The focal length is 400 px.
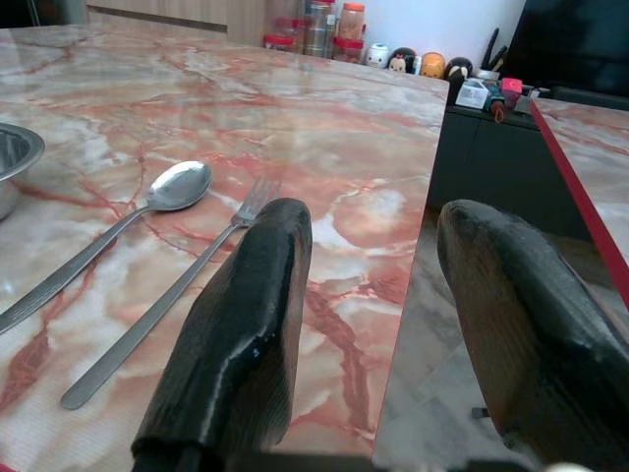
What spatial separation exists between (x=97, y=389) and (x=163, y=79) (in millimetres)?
522

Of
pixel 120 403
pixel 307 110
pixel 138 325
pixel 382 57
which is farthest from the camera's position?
pixel 382 57

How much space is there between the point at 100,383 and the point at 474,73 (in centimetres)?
162.2

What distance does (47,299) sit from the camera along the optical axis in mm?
199

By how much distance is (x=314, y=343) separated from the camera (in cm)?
19.4

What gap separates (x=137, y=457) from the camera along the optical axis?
0.050m

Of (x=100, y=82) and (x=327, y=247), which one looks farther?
(x=100, y=82)

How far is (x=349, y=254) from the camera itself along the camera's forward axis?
0.851ft

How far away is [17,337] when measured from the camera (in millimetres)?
179

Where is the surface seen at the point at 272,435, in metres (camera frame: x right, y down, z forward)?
(-0.007, 0.036, 0.068)

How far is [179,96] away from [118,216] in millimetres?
296

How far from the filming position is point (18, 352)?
0.566 ft

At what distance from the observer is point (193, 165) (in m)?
0.296

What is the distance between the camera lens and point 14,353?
0.172 m

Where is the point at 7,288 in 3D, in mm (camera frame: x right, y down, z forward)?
(-159, 30, 203)

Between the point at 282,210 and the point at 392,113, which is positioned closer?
the point at 282,210

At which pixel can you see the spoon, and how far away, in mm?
(178,185), 284 mm

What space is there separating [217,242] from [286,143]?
193 mm
